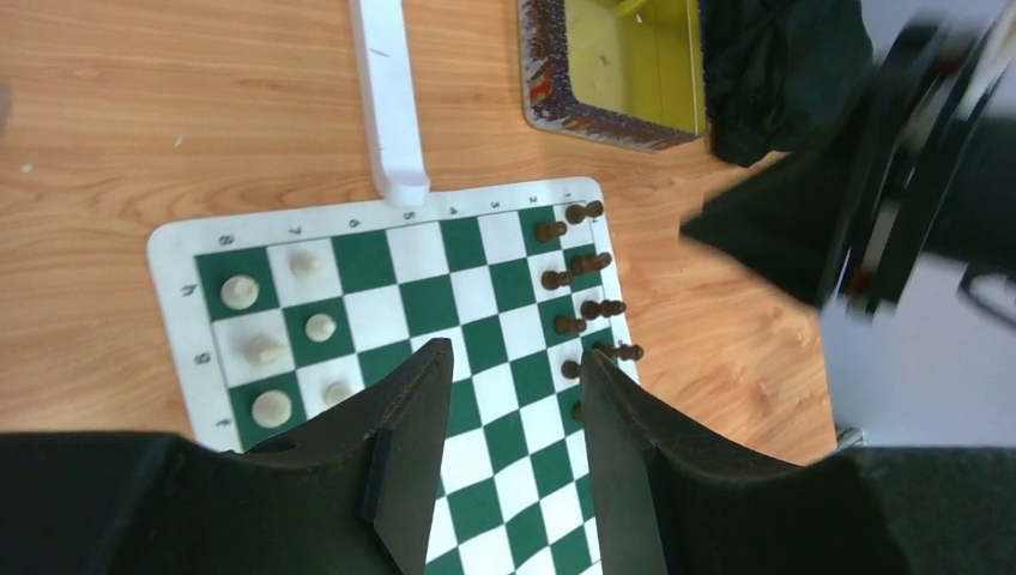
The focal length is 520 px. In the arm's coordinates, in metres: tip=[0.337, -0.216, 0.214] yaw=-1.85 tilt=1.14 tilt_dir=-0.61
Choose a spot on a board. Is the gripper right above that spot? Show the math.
Board: pixel (431, 268)
Where the gripper would land: (327, 363)
Error right in the picture ≈ 0.064 m
Error up in the picture ≈ 0.066 m
Picture right, in the arm's axes = (cos(yaw), sin(yaw)) = (cos(-1.85), sin(-1.85)) = (-0.276, -0.961)
Picture up, in the arm's axes = (-sin(yaw), cos(yaw)) = (0.961, -0.276)
Move = error right · picture right + error up · picture up = 0.064 · (-0.276, -0.961) + 0.066 · (0.961, -0.276) = (0.046, -0.080) m
Goal = tip + move = (0.337, -0.216) + (0.046, -0.080) = (0.383, -0.296) m
Distance to move = √(0.046² + (-0.080)²) = 0.092 m
Lined up (within 0.02 m)? 0.092 ≥ 0.02, so no
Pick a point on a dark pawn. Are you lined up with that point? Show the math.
Dark pawn: pixel (591, 210)
Where the gripper would land: (327, 363)
Error right in the picture ≈ 0.188 m
Error up in the picture ≈ 0.127 m
Picture right, in the arm's axes = (cos(yaw), sin(yaw)) = (cos(-1.85), sin(-1.85)) = (-0.276, -0.961)
Picture up, in the arm's axes = (-sin(yaw), cos(yaw)) = (0.961, -0.276)
Move = error right · picture right + error up · picture up = 0.188 · (-0.276, -0.961) + 0.127 · (0.961, -0.276) = (0.070, -0.216) m
Goal = tip + move = (0.337, -0.216) + (0.070, -0.216) = (0.407, -0.432) m
Distance to move = √(0.070² + (-0.216)²) = 0.227 m
Lined up (within 0.02 m)? 0.227 ≥ 0.02, so no
